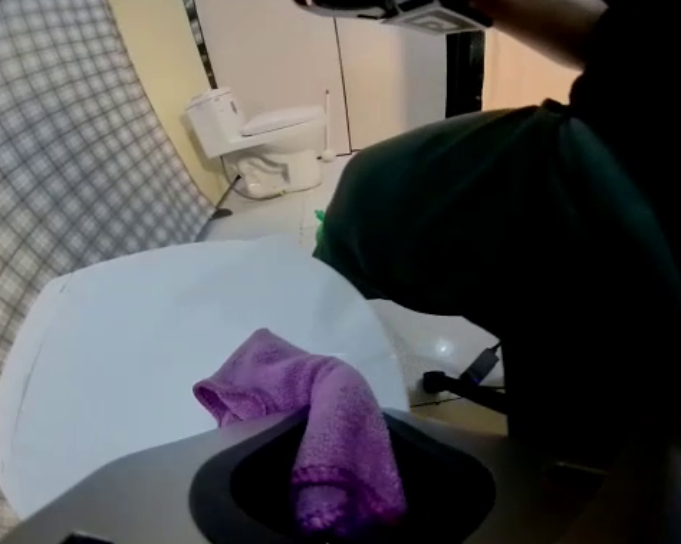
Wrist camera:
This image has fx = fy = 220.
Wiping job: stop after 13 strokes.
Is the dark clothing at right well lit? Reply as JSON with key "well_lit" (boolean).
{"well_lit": false}
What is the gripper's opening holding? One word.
Cloth
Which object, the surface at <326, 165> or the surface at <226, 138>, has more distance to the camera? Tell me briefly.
My answer is the surface at <326, 165>.
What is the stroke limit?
13 strokes
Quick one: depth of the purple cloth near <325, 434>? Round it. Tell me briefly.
Looks like 7 centimetres.
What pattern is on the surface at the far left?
A grey and white checked grid
